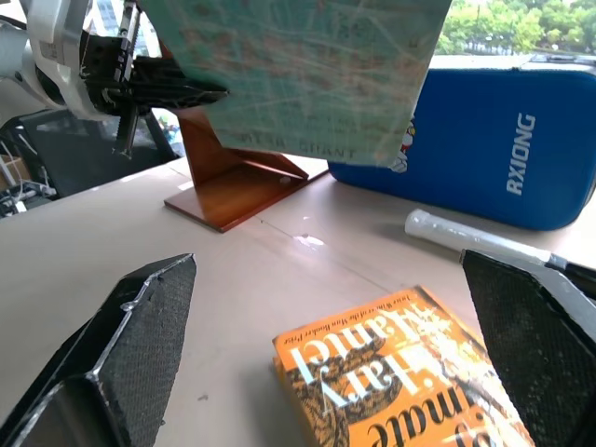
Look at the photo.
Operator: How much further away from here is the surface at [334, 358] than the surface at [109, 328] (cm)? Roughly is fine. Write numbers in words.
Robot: Twenty-two centimetres
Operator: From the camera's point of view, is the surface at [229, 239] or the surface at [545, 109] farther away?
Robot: The surface at [229, 239]
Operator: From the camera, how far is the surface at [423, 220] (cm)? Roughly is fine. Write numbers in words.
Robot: Forty-three centimetres
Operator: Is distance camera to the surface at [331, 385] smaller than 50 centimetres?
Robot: Yes
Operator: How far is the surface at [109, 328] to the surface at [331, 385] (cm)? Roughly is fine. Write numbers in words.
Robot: Twenty-three centimetres
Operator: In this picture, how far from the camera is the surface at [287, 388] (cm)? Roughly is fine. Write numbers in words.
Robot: Twenty-nine centimetres
